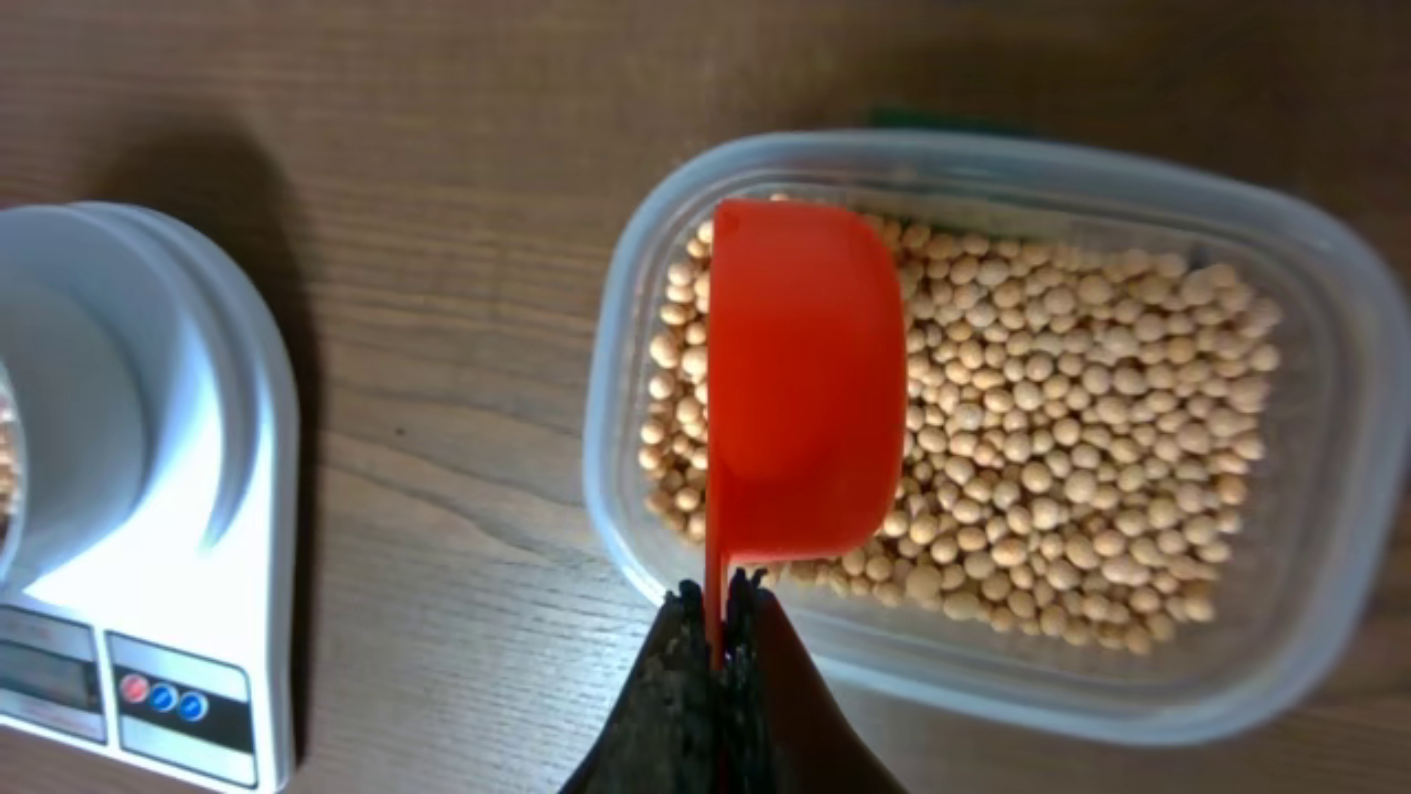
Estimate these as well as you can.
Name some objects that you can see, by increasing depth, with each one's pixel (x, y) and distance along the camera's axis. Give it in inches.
- clear plastic container: [1319, 510]; 5.6 in
- white bowl: [80, 444]; 8.2 in
- green object: [882, 117]; 8.4 in
- white kitchen scale: [162, 642]; 10.6 in

